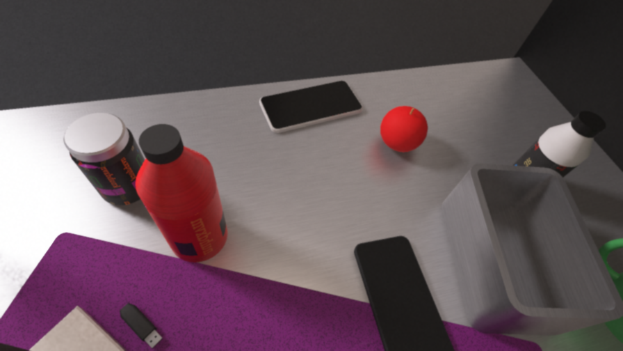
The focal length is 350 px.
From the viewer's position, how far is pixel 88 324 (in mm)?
332

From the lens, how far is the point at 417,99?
581 mm

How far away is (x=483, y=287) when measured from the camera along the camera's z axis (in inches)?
14.07

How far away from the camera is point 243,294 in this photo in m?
0.376

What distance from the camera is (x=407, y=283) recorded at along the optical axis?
393 mm

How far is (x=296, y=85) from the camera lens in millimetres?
572

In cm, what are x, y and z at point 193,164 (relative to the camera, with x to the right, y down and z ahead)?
(-9.9, -0.9, 29.1)

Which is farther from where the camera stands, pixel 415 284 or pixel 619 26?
pixel 619 26

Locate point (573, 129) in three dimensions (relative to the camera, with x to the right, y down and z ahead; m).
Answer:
(0.304, -0.053, 0.401)

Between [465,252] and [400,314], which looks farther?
[465,252]

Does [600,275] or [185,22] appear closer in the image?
[600,275]

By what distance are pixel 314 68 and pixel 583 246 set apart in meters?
1.374

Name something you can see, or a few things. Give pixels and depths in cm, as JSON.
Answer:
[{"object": "plug", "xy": [140, 324], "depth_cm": 34.1}, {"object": "phone", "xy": [309, 106], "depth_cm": 53.6}, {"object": "bin", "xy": [530, 251], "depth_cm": 43.6}, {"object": "bottle", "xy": [181, 194], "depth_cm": 28.7}]

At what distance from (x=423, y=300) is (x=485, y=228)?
10.4 cm

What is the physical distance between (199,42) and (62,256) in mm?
1444

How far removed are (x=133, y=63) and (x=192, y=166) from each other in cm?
145.1

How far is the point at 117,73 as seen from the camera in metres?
1.448

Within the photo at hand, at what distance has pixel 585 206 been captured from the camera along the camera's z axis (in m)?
0.489
